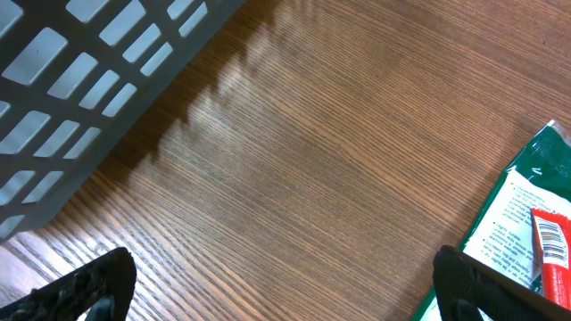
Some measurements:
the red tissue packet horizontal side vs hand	right
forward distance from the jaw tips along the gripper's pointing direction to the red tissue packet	8.9 centimetres
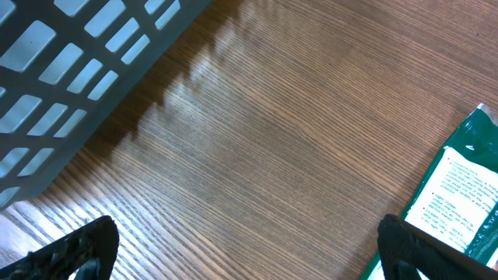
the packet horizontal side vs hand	right
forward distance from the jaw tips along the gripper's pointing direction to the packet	8.9 centimetres
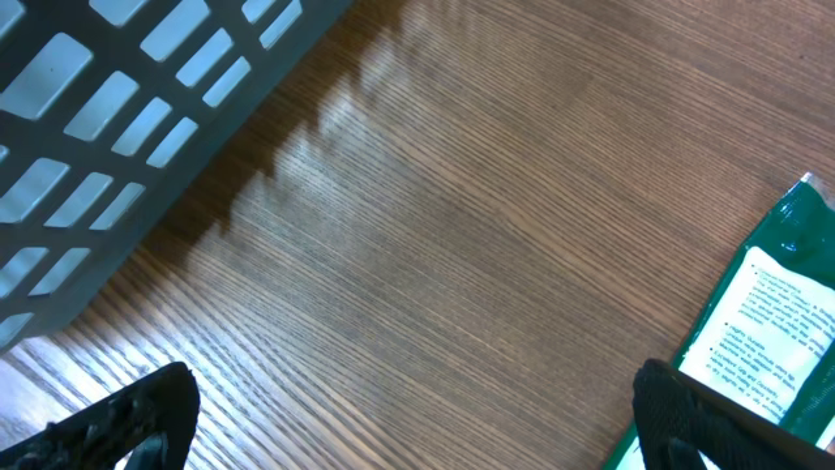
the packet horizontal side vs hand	right
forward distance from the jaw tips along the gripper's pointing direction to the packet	8.7 centimetres
